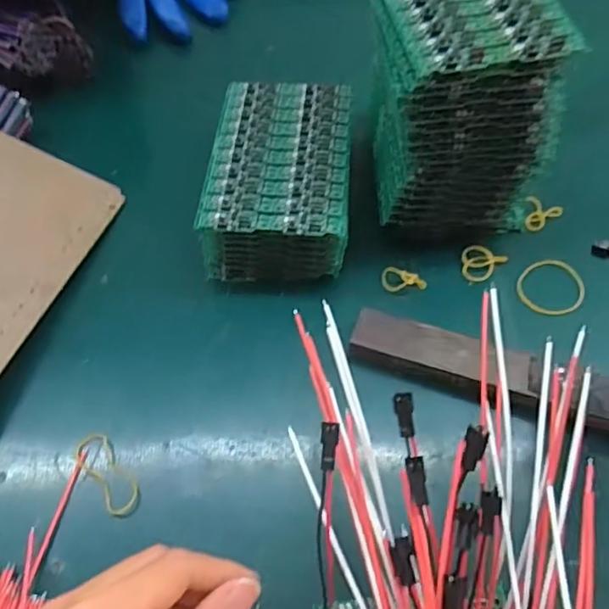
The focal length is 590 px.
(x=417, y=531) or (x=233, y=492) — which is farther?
(x=233, y=492)

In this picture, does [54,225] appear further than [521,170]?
Yes

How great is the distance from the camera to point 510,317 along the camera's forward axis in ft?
1.245

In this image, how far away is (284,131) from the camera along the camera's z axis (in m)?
0.400

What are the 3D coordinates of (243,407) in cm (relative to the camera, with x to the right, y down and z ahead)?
(-3.7, 6.3, 35.7)

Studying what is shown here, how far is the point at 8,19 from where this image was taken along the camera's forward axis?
45.0cm

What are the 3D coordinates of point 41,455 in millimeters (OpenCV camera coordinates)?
(-154, 89, 343)

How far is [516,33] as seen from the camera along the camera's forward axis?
0.311m

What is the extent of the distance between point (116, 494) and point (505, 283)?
10.89 inches

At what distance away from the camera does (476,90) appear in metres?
0.316

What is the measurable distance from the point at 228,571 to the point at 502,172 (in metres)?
0.275

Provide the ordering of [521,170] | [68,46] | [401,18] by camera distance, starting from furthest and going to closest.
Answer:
[68,46] > [521,170] > [401,18]

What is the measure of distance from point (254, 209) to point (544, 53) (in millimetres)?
181

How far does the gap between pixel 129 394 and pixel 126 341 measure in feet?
0.125

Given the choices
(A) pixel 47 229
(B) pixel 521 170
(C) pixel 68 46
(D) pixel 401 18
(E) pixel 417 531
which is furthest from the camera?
(C) pixel 68 46

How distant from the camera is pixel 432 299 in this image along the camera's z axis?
1.279 ft

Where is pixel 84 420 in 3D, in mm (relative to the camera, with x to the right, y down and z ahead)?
(-133, 70, 354)

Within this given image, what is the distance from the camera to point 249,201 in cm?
36.6

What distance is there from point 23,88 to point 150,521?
0.347 m

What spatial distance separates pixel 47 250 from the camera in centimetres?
39.7

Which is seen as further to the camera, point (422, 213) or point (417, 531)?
point (422, 213)

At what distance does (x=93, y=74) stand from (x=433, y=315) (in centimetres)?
36.0

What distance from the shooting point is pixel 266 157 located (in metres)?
0.387
